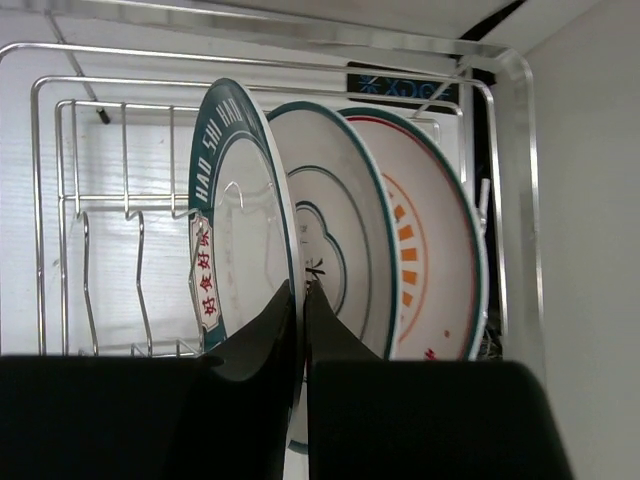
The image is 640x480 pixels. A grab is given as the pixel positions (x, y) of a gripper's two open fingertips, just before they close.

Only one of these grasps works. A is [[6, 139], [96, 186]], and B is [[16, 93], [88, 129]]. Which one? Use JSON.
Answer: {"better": "A", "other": "blocked"}

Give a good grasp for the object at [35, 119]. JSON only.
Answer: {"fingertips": [[24, 149], [81, 179]]}

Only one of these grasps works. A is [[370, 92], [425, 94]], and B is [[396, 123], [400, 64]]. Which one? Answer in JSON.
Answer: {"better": "B", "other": "finger_hits_object"}

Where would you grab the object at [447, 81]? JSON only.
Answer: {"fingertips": [[400, 121], [403, 66]]}

